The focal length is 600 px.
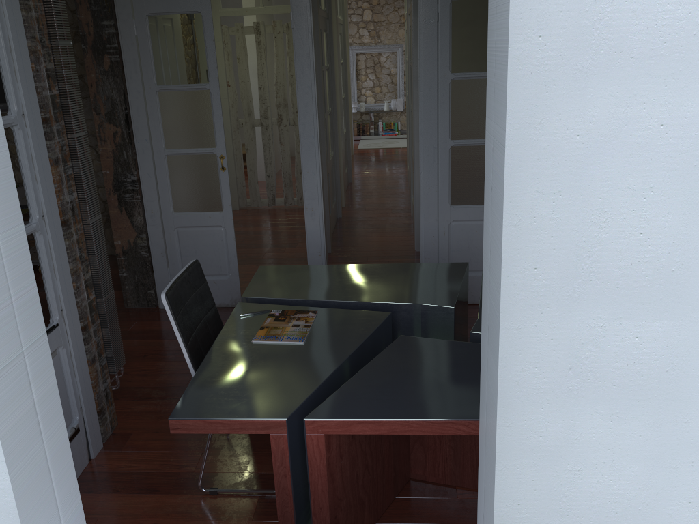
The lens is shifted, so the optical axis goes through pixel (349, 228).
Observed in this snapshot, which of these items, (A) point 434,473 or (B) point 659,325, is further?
(A) point 434,473

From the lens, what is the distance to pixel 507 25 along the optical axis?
2.96 feet

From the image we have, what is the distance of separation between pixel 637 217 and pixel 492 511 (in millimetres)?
630

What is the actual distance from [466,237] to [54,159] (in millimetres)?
2654

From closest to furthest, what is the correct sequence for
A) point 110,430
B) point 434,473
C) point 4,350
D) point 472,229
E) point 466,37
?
1. point 4,350
2. point 434,473
3. point 110,430
4. point 466,37
5. point 472,229

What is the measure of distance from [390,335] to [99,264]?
1422mm

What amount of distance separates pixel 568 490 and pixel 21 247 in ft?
4.26

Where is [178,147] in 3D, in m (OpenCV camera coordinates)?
(-1.18, -0.56, 4.16)

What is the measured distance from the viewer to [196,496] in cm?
258

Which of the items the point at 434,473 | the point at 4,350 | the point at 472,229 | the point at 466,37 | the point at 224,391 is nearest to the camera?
the point at 4,350

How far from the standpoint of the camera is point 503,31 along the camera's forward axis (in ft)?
3.07

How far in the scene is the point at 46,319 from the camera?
441cm

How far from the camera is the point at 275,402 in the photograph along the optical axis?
207 cm

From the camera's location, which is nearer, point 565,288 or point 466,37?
point 565,288

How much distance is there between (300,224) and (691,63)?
18.1ft

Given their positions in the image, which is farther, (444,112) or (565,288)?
(444,112)

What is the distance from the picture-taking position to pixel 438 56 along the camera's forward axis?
388cm

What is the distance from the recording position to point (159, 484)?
2.66m

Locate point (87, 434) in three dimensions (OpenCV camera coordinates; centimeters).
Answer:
(-122, 96, 282)

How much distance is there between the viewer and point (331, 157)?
6205mm

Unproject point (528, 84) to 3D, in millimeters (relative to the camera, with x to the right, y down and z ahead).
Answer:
(329, -263, 1111)

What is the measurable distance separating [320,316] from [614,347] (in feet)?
5.31

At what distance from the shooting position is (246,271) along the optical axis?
5.20 meters
